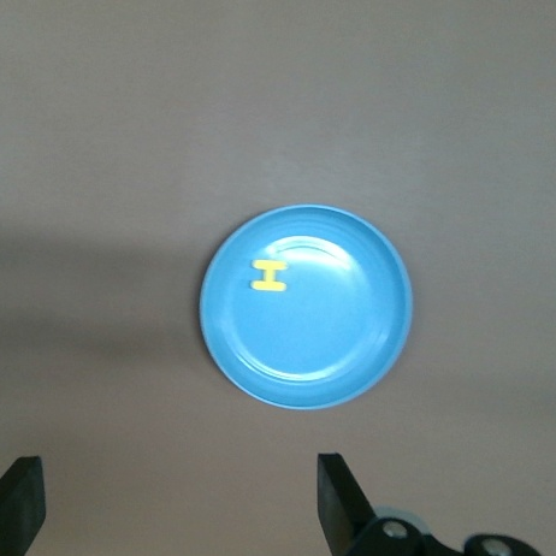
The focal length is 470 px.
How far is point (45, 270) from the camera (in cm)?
46.5
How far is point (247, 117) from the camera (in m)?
0.442
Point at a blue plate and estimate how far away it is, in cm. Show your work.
Pixel: (307, 307)
Opposite edges: (200, 306), (412, 306)
Apparent span = 412 − 200 = 212 px
Actual span ≈ 19.9 cm
Distance from the camera = focal length × actual span / apparent span = 470 × 19.9 / 212 = 44.1 cm
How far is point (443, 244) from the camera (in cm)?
45.3
